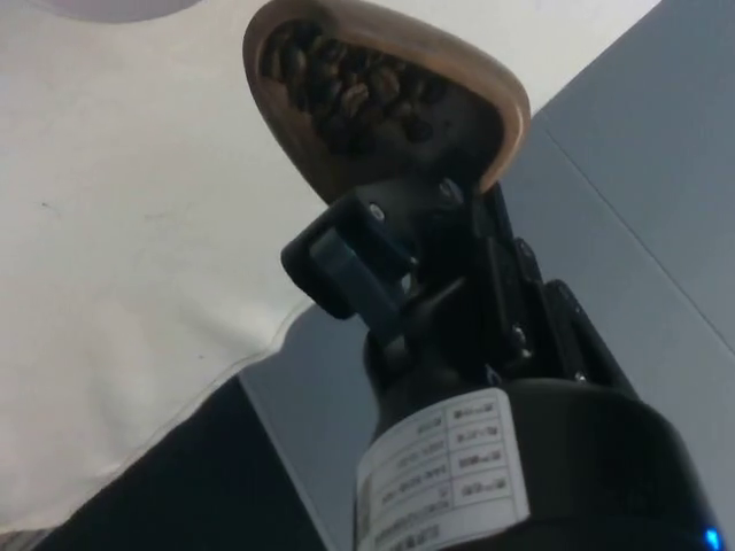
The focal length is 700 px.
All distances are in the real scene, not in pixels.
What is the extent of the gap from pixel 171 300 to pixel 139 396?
0.163 meters

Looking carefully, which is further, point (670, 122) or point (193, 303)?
point (670, 122)

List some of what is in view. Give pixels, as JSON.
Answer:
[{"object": "cup", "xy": [482, 103]}]

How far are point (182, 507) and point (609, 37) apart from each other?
3.642 ft

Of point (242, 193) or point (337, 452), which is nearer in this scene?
point (242, 193)

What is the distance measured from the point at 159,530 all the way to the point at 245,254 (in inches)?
35.17

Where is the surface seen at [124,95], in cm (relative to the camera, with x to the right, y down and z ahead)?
(-12.8, -10.0, 36.7)

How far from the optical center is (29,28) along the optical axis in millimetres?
308

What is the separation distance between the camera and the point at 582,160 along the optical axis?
123.6 cm

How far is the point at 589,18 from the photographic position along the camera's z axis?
0.543 metres

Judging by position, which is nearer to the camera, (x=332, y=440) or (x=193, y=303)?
(x=193, y=303)

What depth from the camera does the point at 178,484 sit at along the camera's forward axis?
52.95 inches

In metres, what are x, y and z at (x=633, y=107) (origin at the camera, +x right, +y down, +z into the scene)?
(0.448, -0.307, 1.196)

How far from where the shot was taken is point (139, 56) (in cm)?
35.2

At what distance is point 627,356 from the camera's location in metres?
1.188

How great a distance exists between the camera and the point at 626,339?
1190 mm

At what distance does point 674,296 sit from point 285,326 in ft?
2.398

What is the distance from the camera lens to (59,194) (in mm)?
400
